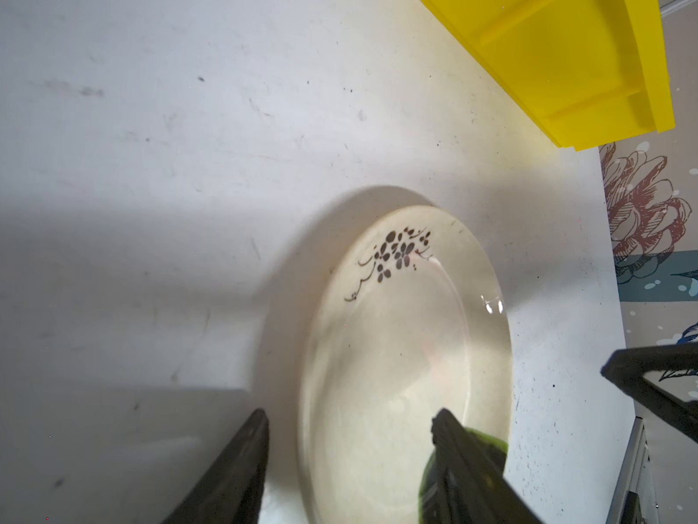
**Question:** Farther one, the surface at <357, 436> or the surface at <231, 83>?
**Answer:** the surface at <357, 436>

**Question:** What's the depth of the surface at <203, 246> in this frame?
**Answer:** 8.8 centimeters

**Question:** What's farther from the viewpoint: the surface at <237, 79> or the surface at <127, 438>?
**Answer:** the surface at <237, 79>

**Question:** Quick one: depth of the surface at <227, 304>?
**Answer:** 9.2 centimeters

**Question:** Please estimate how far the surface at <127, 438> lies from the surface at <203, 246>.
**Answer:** 4.9 centimeters

